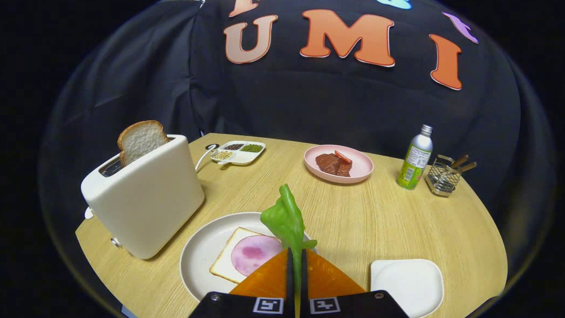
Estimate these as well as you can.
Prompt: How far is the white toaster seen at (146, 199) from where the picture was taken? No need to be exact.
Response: 8 inches

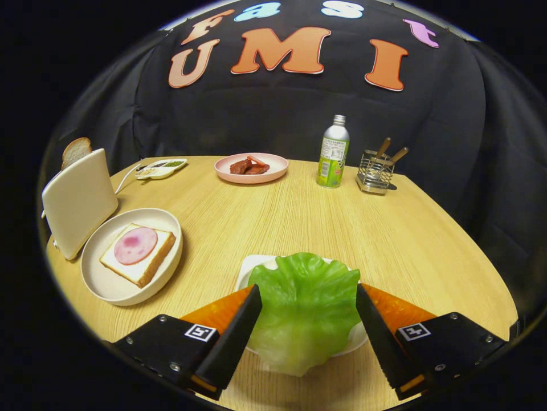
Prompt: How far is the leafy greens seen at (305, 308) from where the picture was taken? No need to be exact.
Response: 6 inches

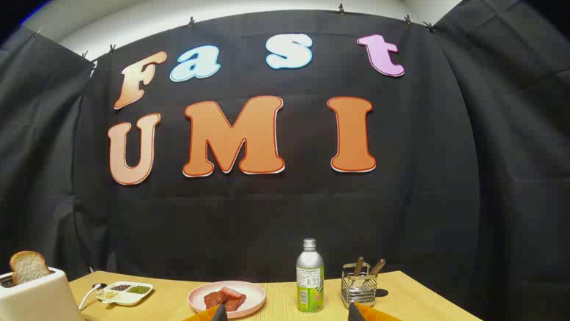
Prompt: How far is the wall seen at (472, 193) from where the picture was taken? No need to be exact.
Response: 26 inches

